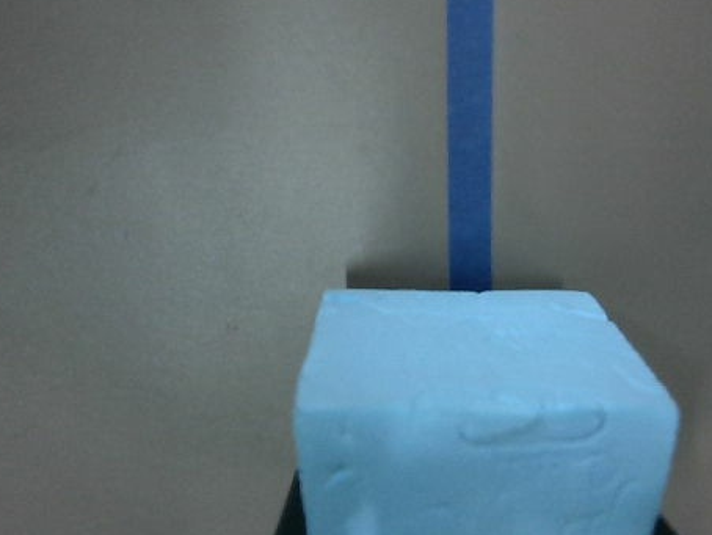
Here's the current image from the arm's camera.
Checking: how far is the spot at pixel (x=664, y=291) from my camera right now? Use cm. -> 16.7 cm.
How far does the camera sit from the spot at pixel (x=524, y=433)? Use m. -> 0.115 m.
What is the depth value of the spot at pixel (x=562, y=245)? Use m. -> 0.167 m.
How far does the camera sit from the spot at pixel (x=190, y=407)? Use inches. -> 7.7 in.
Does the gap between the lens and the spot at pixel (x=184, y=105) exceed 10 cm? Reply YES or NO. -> YES.
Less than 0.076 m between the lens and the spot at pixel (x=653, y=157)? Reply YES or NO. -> NO.
